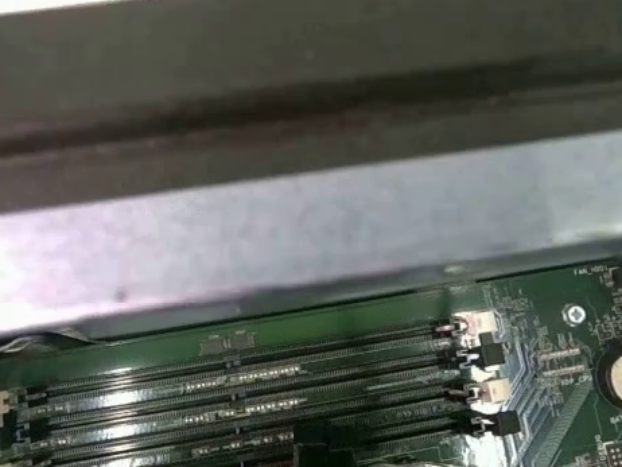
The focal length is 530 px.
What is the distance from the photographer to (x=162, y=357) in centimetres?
17.2

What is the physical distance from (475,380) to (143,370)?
0.107 metres

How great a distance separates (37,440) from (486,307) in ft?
0.500

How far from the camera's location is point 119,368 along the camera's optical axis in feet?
0.560

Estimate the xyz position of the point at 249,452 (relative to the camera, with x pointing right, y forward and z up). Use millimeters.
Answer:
(-20, 168, -70)

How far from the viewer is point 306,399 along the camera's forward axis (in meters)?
0.173

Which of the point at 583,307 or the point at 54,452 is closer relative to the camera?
the point at 54,452

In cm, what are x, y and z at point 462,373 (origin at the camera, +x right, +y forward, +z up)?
(4.9, 17.4, -4.6)

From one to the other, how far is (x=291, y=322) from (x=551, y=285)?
9.3 centimetres

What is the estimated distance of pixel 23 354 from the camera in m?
0.168

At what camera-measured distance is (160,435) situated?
0.547ft

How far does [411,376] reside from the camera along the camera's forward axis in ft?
0.580

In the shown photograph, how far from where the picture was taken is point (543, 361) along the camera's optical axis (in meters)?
0.184

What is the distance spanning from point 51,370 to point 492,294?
15.0 centimetres

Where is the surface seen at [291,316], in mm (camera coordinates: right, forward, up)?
(-7, 178, -28)

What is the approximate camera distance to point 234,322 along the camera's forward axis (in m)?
0.177

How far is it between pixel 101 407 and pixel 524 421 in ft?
0.458

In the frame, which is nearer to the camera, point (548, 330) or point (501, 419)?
point (501, 419)

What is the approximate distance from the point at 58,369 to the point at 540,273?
0.167m

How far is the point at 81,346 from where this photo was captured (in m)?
0.172
